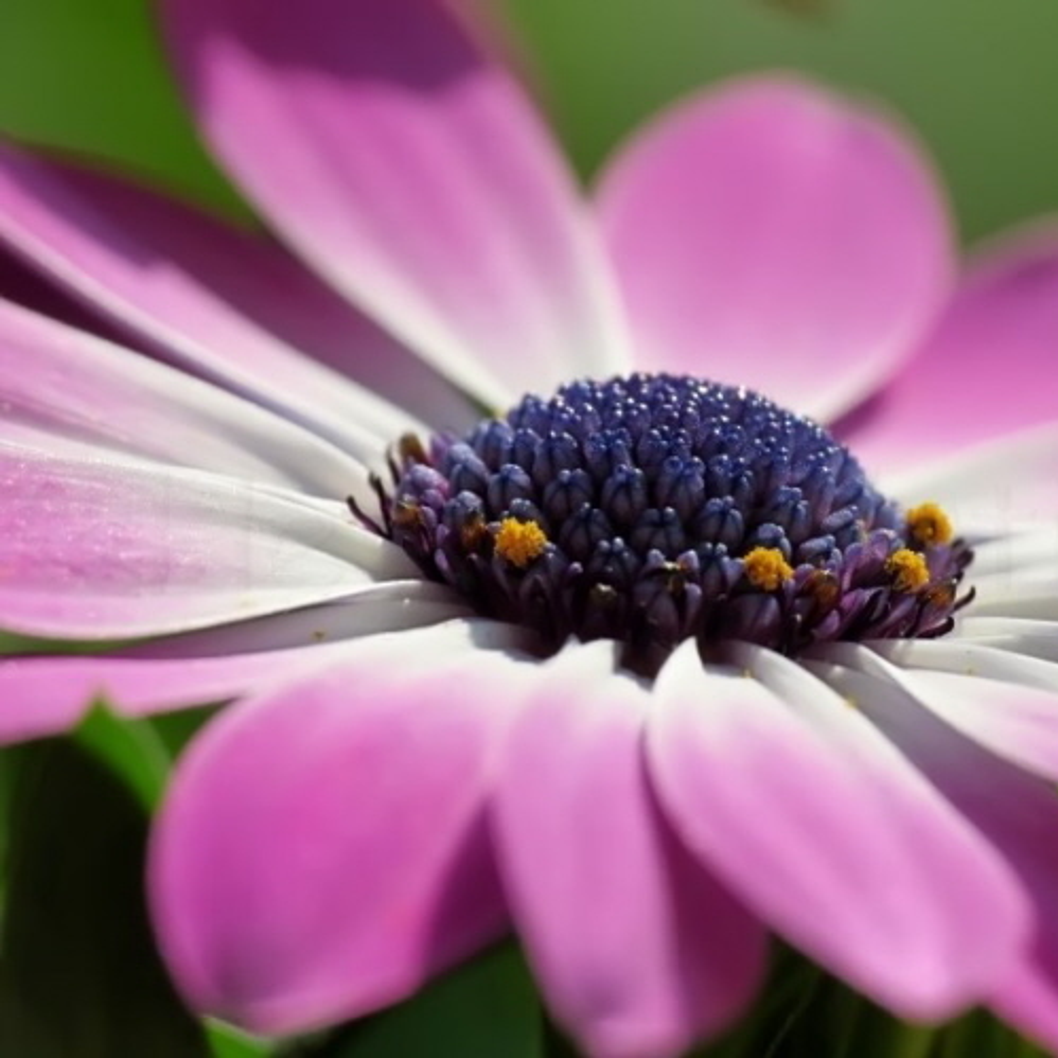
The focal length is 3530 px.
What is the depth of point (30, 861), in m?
0.07
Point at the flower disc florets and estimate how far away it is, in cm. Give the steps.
Location: (671, 524)
Endpoints: (382, 490), (967, 562)
Span in pixels = √((967 - 382)² + (562 - 490)²) = 589 px
Real span ≈ 1.6 cm
Distance = focal length × real span / span in pixels = 3530 × 1.6 / 589 = 9.6 cm
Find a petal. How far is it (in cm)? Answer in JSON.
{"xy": [333, 840], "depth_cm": 7.1}
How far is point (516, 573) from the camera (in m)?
0.09
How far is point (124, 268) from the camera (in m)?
0.10
